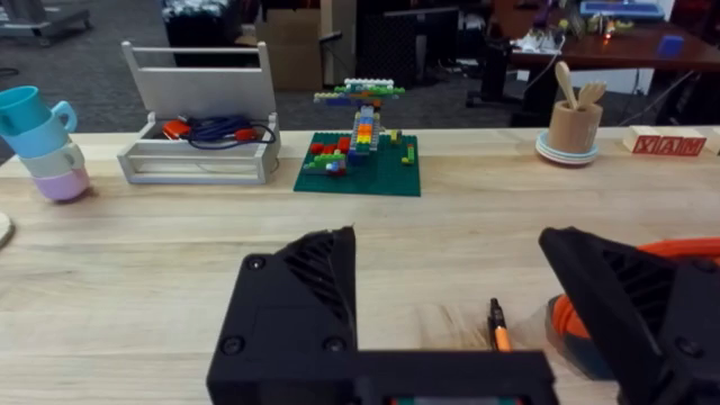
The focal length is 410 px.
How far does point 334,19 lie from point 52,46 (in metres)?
3.265

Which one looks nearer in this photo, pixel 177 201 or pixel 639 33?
pixel 177 201

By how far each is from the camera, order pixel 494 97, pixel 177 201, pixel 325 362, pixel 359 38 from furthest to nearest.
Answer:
pixel 359 38
pixel 494 97
pixel 177 201
pixel 325 362

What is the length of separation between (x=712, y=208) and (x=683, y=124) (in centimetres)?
245.9

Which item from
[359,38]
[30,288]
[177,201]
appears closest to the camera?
[30,288]

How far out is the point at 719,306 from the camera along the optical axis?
0.373ft

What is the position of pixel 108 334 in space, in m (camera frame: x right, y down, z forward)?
(-0.211, 0.109, 0.348)

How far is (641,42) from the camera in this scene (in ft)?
4.698

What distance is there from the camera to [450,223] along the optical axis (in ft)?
1.531

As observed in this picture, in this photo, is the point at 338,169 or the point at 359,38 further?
the point at 359,38

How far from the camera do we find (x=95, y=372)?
31.9 cm

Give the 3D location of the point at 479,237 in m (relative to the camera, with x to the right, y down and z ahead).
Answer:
(0.133, 0.034, 0.445)

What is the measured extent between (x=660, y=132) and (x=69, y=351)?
74.6cm

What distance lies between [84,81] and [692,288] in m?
4.193

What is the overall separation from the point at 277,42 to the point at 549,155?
282.8 centimetres

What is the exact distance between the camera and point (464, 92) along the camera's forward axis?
313.1 cm

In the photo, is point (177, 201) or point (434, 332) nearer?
point (434, 332)

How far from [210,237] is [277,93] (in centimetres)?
288.4

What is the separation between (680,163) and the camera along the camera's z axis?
56.9cm

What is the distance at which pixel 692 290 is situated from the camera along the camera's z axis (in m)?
0.120

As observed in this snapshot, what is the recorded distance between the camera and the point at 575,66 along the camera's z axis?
4.374 ft

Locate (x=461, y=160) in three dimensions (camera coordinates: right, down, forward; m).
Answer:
(0.149, -0.066, 0.580)

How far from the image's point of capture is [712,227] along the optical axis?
455mm
